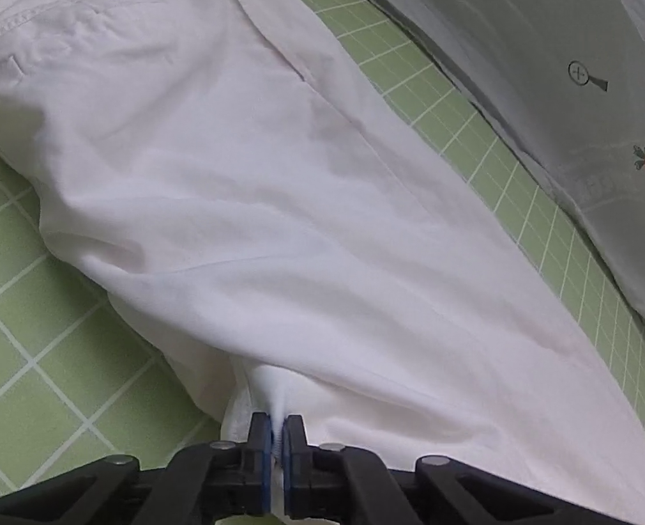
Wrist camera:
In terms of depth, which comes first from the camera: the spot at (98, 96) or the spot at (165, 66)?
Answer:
the spot at (98, 96)
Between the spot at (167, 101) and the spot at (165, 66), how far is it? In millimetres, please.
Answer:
approximately 21 millimeters
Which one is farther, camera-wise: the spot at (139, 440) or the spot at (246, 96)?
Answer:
the spot at (246, 96)
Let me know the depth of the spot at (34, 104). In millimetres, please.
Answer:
approximately 175 millimeters
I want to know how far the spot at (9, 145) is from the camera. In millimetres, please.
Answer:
approximately 188 millimeters
